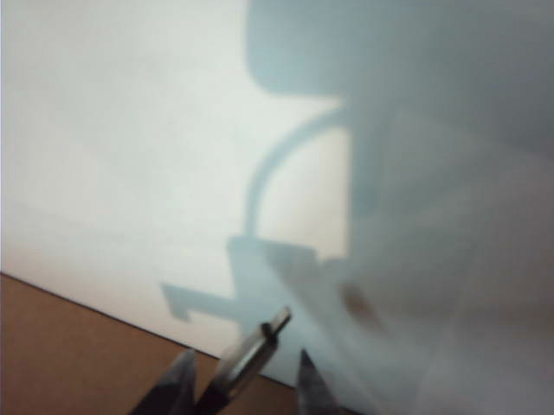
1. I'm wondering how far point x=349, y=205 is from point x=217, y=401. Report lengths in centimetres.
~5.3 centimetres.
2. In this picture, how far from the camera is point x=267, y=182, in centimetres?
~10.1 centimetres.
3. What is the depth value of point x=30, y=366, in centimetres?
~15.3 centimetres.
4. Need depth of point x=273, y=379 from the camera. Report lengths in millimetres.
~151 millimetres.
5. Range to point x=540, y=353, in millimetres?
~97 millimetres.
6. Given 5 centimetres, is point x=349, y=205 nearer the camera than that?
No.
